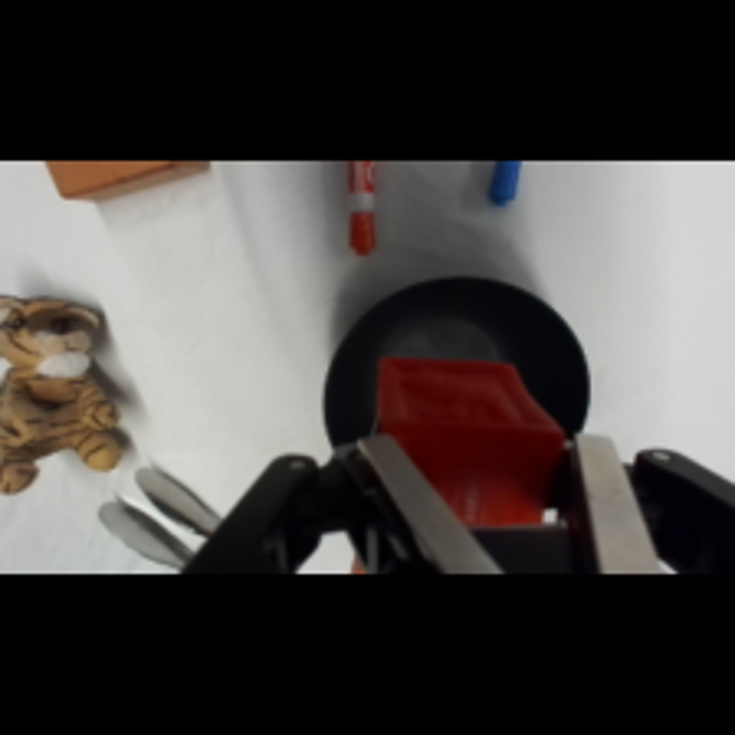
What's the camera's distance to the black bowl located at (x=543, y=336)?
~27.2 cm
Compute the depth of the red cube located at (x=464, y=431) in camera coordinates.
~11.8 cm
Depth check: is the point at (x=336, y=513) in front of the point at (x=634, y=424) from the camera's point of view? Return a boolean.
true
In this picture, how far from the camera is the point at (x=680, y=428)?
~33.5 cm
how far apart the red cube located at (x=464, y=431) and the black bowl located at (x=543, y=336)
~18.5 cm
